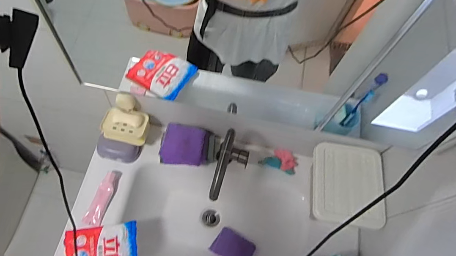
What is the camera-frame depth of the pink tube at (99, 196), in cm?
91.3
